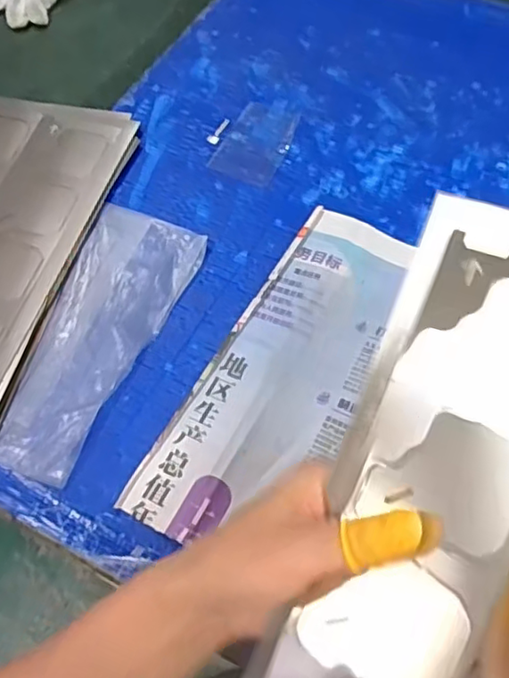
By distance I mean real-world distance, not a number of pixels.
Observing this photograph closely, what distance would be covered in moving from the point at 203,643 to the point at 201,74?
1.609ft

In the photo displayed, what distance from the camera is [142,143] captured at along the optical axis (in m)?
0.529

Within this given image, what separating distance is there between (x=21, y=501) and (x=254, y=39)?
0.472 m

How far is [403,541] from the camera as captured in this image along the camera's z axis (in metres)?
0.247

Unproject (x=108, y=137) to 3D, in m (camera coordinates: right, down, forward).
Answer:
(-0.129, -0.178, 0.527)

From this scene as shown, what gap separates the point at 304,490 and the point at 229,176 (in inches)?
12.32

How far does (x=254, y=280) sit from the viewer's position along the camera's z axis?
1.516 ft

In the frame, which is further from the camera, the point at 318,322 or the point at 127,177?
the point at 127,177

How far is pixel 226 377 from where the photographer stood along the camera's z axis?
0.419 m

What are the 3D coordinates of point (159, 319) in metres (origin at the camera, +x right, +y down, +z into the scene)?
(-0.071, -0.014, 0.444)

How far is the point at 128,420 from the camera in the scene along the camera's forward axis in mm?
408

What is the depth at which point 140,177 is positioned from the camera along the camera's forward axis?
51.1 centimetres

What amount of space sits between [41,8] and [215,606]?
618 millimetres

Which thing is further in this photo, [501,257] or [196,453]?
[196,453]

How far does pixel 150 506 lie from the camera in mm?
380

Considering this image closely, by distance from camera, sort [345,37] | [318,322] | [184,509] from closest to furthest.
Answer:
[184,509] → [318,322] → [345,37]

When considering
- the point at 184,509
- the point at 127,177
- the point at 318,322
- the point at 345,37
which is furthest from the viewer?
the point at 345,37

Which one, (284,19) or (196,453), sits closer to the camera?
(196,453)

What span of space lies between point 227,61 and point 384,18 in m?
0.165

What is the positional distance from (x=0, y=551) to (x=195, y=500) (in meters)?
0.919

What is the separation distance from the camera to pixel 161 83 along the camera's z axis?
0.570 metres

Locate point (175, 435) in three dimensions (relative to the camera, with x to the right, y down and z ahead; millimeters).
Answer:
(-53, 64, 401)

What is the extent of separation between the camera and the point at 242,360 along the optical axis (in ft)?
1.392
